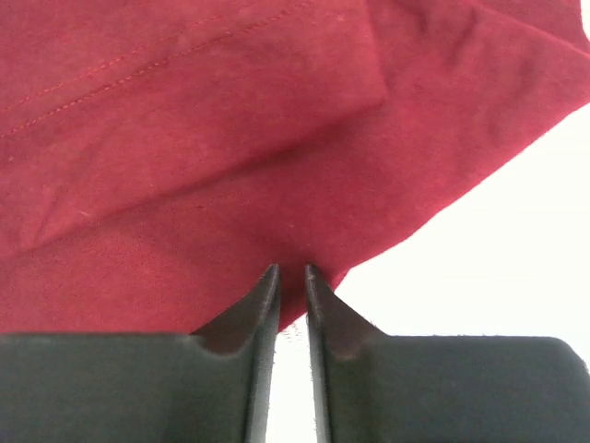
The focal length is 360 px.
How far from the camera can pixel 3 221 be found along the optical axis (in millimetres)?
138

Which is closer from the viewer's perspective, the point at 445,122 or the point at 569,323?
the point at 445,122

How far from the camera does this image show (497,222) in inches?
6.04

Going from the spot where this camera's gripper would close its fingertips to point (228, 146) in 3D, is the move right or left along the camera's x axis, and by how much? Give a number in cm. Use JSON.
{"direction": "left", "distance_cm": 2.3}

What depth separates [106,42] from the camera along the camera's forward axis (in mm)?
129

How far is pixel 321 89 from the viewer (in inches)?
5.03

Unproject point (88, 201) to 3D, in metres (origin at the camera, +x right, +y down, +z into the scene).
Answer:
(-0.079, -0.009, 0.137)

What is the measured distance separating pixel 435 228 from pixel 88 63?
0.149 m

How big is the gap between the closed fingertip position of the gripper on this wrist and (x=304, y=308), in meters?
0.017

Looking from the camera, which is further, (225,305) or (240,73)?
(225,305)

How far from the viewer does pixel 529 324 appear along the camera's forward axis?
16.6cm

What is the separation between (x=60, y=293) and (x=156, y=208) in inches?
2.23

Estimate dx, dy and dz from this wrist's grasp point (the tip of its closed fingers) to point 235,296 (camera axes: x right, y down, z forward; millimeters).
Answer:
(-23, 10, 1)

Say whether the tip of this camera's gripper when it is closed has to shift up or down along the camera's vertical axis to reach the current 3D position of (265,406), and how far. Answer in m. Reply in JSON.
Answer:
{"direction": "down", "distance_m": 0.024}

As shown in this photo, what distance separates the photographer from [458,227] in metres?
0.154

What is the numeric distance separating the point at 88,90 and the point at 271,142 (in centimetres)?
6.9

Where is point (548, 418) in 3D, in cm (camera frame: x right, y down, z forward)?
(2.1, 1.6, 2.9)

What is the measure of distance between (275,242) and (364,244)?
0.036 metres

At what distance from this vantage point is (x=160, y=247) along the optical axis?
14.7 centimetres

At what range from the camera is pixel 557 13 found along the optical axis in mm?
129

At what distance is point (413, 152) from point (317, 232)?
0.047m

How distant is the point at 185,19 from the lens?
12.5cm

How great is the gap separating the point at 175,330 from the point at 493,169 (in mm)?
144

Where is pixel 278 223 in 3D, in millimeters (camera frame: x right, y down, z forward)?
(-6, -1, 143)

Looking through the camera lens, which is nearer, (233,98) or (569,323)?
(233,98)
